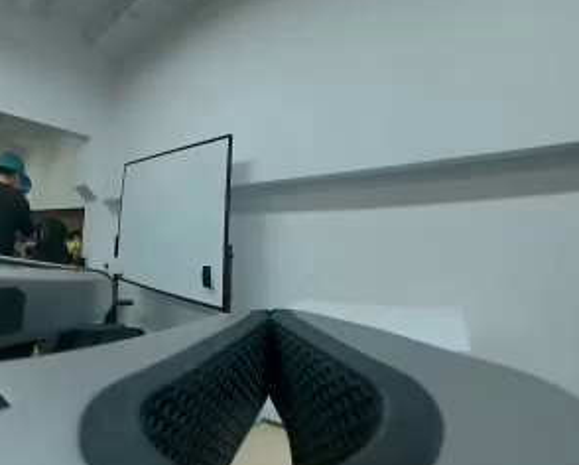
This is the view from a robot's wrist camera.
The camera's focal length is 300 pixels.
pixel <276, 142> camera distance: 1.50m
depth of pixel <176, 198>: 1.71m
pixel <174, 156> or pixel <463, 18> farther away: pixel <174, 156>
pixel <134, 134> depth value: 2.37m
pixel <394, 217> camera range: 1.31m
